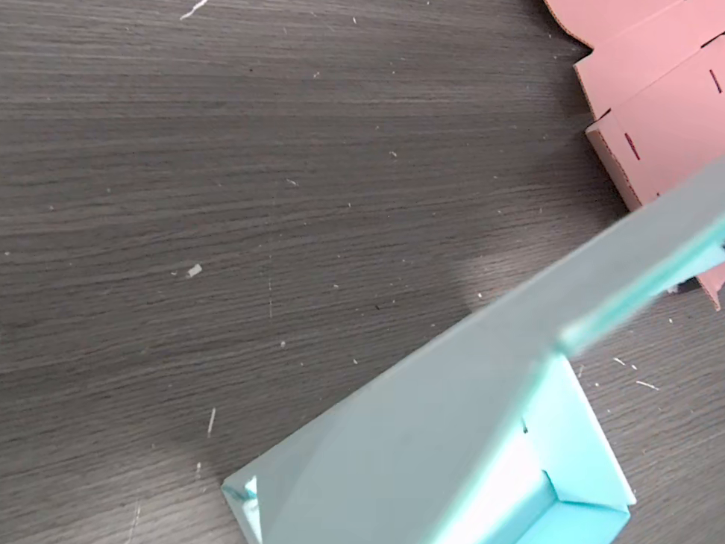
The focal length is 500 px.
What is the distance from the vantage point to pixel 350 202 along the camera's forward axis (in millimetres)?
247

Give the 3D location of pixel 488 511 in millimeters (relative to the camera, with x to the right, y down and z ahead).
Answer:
(58, 106, 236)

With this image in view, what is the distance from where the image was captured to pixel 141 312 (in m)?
0.188

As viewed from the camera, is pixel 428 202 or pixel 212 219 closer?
pixel 212 219

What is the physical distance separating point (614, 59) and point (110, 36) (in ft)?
1.076

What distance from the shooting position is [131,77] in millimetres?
207

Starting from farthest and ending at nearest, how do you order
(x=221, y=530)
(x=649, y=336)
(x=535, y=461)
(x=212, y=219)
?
(x=649, y=336)
(x=535, y=461)
(x=212, y=219)
(x=221, y=530)

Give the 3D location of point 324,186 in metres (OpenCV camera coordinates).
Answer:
(-0.019, -0.038, 0.242)

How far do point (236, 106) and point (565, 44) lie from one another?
0.799 feet

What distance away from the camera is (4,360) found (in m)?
0.162

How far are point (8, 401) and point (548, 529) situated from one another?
0.772ft

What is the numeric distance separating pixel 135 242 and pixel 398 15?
0.625 feet

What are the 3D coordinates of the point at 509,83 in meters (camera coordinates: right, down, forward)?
(0.088, -0.106, 0.324)

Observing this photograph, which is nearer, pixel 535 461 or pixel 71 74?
pixel 71 74

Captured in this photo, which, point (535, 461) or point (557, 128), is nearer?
point (535, 461)

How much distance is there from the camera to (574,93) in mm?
354

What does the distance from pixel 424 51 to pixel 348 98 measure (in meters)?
0.062

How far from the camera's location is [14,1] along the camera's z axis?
191mm

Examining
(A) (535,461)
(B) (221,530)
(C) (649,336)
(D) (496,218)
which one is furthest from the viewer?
(C) (649,336)

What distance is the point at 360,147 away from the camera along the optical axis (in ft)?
0.846

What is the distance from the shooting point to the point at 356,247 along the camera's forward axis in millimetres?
244

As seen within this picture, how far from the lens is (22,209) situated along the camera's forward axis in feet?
0.576

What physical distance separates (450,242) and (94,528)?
203mm
